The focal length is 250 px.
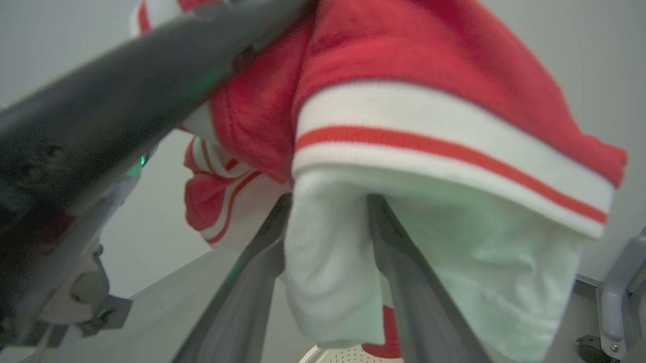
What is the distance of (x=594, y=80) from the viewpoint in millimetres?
459

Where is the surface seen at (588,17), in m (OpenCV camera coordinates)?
(0.506, -0.311, 0.429)

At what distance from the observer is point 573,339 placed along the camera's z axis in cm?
53.8

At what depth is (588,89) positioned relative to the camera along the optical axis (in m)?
0.469

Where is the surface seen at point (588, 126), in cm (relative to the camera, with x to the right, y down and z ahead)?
(55.9, -11.5, 49.1)

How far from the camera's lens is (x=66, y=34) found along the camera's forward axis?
43.2 centimetres

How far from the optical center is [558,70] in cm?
48.9

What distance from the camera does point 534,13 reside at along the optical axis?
0.479 m

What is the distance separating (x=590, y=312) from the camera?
1.884 ft

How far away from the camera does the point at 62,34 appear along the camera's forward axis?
43.0cm

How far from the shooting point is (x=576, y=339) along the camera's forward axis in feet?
1.755
